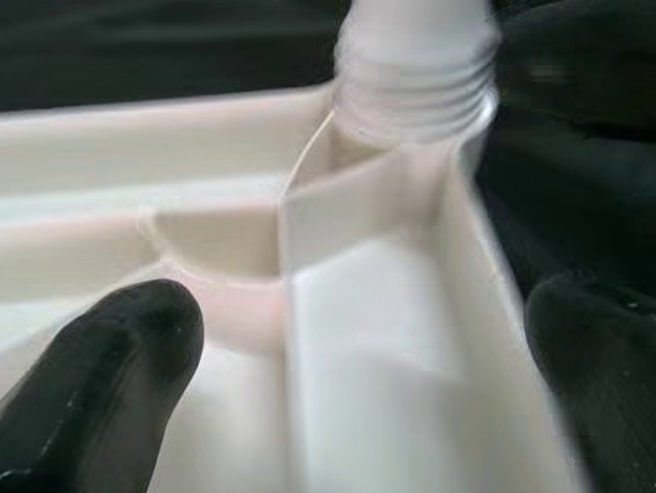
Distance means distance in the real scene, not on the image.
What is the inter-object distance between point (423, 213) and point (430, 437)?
0.07m

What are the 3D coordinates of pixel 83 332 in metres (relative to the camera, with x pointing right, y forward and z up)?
(-0.032, 0.073, -0.011)

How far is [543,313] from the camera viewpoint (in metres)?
0.09

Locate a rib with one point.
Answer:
(296, 387)

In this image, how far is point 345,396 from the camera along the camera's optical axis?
13.9 centimetres

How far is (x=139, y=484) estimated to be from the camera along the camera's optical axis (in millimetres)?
72

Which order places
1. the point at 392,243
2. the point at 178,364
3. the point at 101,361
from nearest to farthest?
the point at 101,361
the point at 178,364
the point at 392,243

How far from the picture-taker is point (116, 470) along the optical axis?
66mm

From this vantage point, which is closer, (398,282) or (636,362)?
(636,362)

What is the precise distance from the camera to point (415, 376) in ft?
0.47

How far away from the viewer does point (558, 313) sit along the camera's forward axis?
0.09 meters

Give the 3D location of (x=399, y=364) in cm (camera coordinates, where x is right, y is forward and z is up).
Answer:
(1.9, 14.5, -3.1)

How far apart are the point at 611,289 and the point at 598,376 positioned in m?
0.01

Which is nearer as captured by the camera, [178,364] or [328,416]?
[178,364]

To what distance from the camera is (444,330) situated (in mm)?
151

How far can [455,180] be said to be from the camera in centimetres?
16.2

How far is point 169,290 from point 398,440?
70 mm

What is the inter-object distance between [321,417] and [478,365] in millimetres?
42
